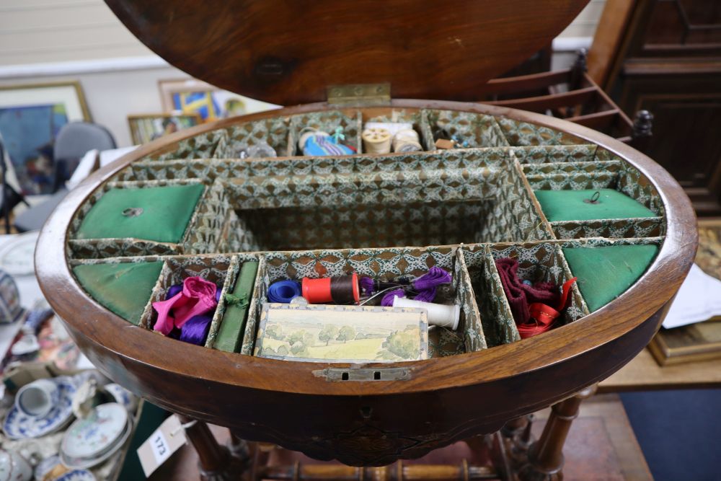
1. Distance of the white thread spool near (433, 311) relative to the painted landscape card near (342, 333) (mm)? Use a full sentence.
The white thread spool near (433, 311) lies at a distance from the painted landscape card near (342, 333) of about 82 millimetres.
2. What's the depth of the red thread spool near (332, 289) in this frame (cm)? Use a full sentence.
Measured from the camera, the red thread spool near (332, 289) is 47.6 centimetres away.
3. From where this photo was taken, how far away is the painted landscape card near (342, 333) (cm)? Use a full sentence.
From where the picture was taken, the painted landscape card near (342, 333) is about 43.1 centimetres away.
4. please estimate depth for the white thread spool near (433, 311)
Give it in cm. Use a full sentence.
The estimated depth of the white thread spool near (433, 311) from the camera is 46.9 centimetres.
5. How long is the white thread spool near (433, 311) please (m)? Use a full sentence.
The span of the white thread spool near (433, 311) along its longest direction is 0.054 metres.
